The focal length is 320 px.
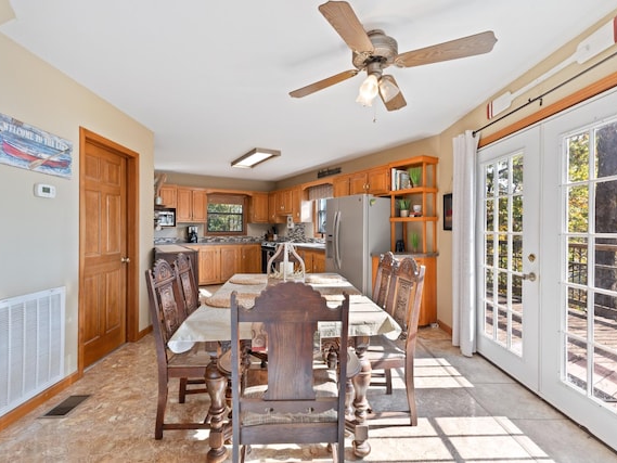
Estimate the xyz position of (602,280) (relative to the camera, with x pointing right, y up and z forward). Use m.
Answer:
(1.67, -0.28, 1.87)

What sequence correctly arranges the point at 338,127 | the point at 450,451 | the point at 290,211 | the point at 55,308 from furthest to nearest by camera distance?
the point at 290,211
the point at 338,127
the point at 55,308
the point at 450,451

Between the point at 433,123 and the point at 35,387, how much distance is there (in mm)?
4234

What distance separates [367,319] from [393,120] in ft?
8.30

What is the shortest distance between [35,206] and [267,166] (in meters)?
4.11

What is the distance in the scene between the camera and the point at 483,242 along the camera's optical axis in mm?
3132

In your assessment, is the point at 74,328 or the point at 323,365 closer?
the point at 323,365

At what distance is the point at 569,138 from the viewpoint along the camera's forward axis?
2122mm

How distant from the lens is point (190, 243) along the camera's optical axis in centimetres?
690

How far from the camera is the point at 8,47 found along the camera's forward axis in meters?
1.97

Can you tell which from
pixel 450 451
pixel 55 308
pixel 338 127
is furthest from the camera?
pixel 338 127

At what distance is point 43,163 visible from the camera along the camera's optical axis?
226 cm

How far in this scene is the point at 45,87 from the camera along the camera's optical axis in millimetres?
2269

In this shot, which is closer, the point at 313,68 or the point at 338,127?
the point at 313,68

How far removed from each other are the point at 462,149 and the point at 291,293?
2.80 metres

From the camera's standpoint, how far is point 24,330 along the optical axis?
2.08 metres

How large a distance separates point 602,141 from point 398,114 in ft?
5.85

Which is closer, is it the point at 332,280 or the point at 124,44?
the point at 124,44

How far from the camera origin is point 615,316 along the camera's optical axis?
1.79 metres

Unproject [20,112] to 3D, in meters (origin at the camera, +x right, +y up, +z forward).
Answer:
(-1.88, 0.78, 2.07)

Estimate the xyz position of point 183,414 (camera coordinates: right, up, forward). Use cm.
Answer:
(-83, -122, 215)

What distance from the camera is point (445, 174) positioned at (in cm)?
394

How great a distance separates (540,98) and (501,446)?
2278mm
